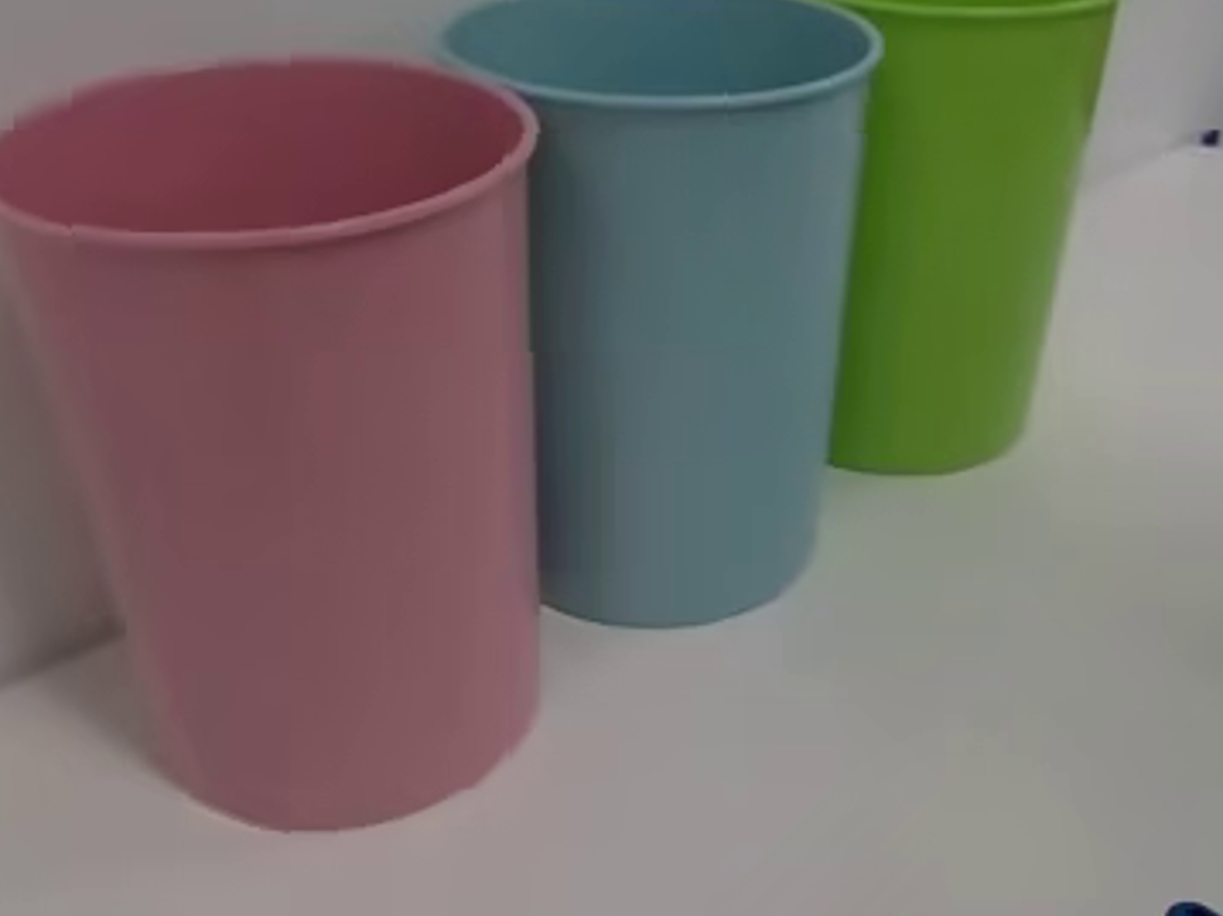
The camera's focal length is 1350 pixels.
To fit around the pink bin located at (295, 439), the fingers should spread 14.4 cm.
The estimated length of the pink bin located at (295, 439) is 26.6 cm.
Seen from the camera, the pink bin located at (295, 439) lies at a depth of 38.0 cm.
